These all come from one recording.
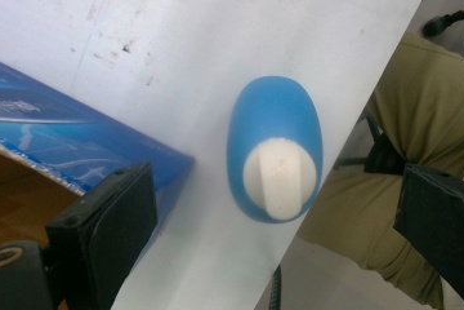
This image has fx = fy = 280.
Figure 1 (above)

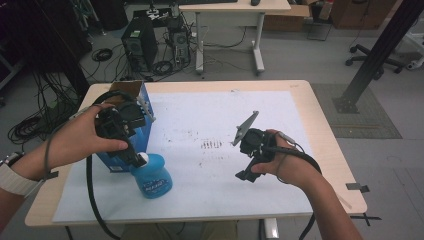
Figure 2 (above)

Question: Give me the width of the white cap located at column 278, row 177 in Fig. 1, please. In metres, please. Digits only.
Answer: 0.032

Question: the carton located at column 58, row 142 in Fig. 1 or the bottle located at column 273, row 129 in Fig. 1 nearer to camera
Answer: bottle

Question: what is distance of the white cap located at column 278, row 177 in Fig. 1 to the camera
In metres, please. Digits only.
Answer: 0.116

